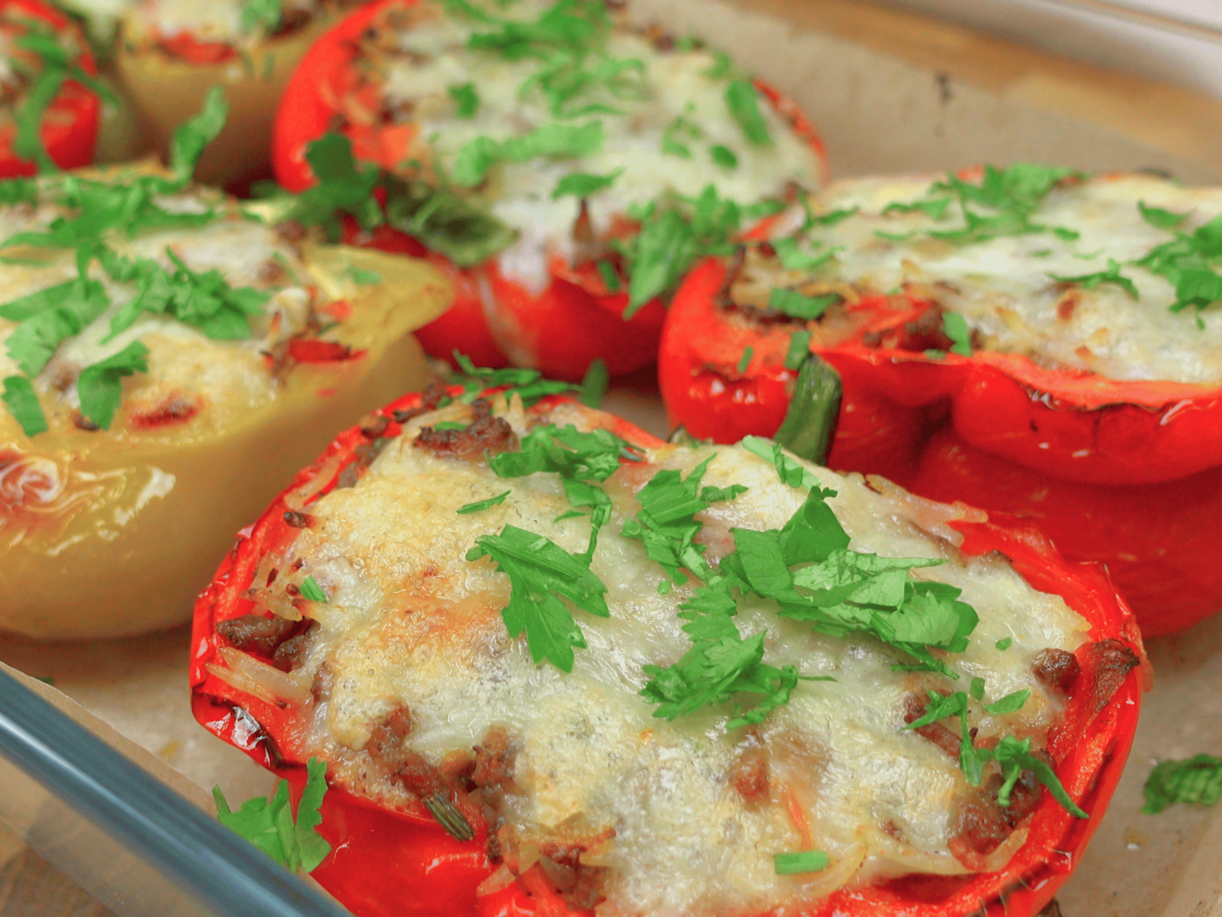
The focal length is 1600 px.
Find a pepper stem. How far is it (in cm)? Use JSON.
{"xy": [813, 412], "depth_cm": 19.9}
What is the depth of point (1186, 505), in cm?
20.5
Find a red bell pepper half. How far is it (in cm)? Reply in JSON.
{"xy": [478, 287], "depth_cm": 24.6}
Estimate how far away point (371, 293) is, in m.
0.22
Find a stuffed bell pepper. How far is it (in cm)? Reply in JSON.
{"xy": [79, 385], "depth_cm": 20.1}
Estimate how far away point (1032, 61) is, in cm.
28.5
